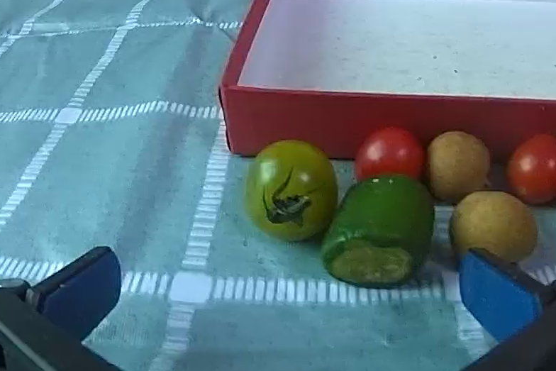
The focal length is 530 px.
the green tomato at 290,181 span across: 3 cm
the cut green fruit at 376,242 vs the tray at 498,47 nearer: The cut green fruit
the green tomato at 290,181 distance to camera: 17 cm
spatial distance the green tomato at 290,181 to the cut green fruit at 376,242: 4 cm
